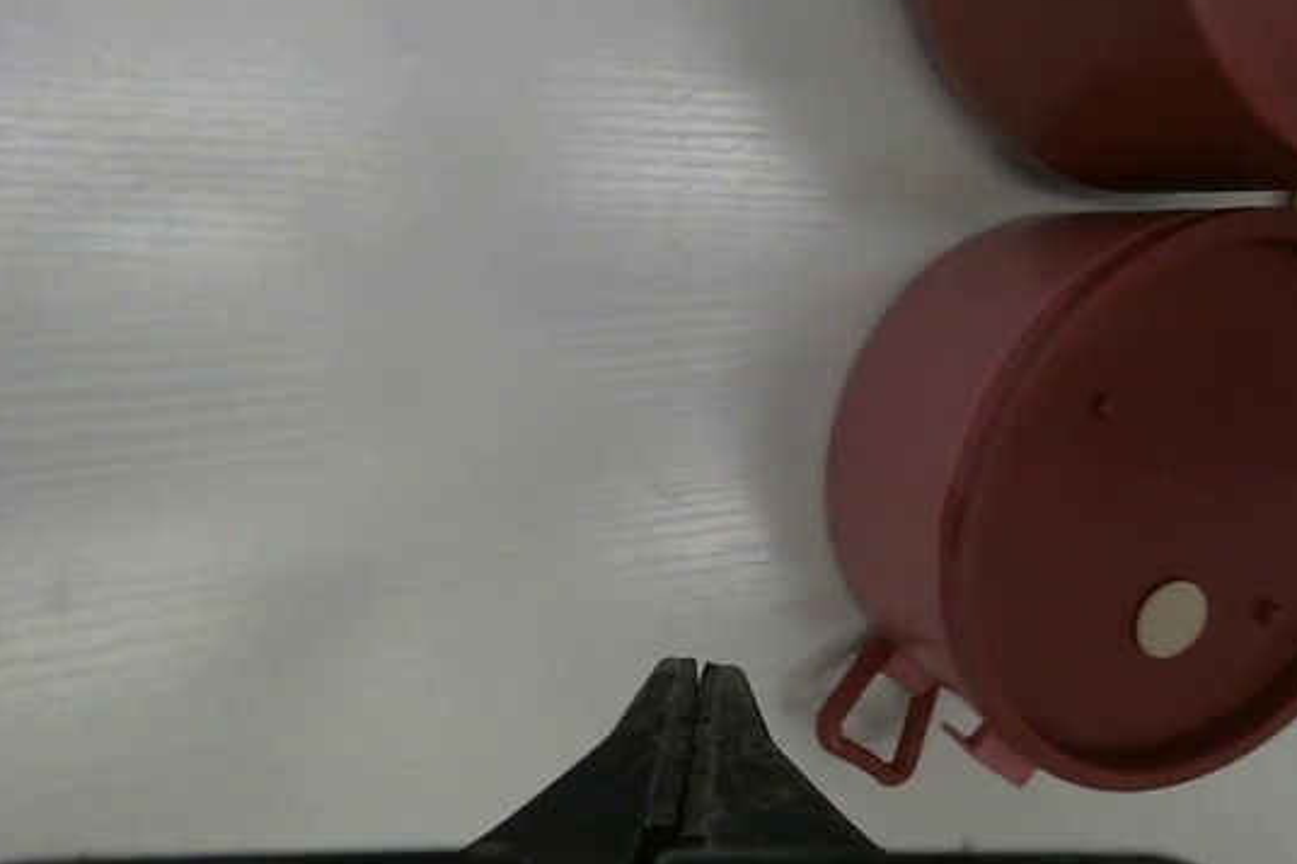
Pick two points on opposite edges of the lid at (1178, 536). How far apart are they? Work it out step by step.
True span: about 13.9 cm
Edges: (1114, 787), (1263, 210)
Apparent span = sqrt((1263 - 1114)^2 + (787 - 210)^2) = 596 px
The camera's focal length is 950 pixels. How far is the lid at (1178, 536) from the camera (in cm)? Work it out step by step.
Depth = focal length * true span / apparent span = 950 * 13.9 / 596 = 22.2 cm
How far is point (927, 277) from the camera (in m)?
0.245
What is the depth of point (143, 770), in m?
0.230
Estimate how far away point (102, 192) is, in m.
0.190
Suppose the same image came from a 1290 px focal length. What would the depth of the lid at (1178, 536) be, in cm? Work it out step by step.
Depth = focal length * true span / apparent span = 1290 * 13.9 / 596 = 30.1 cm
